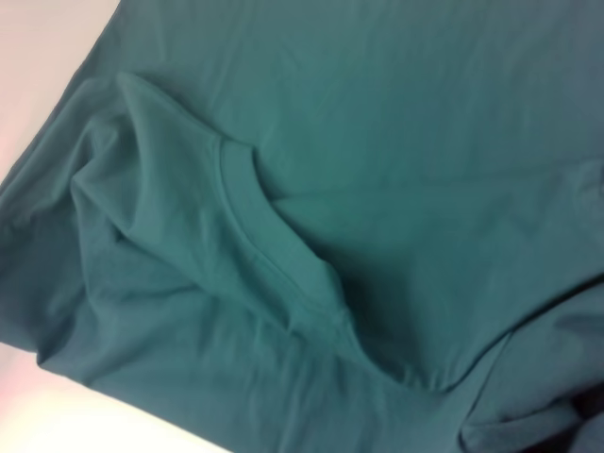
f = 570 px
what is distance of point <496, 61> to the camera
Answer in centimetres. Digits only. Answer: 33.1
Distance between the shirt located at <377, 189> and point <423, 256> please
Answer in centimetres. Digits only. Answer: 4.9
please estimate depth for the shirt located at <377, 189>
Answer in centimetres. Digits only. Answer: 33.8
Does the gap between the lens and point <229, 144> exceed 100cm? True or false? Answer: False.
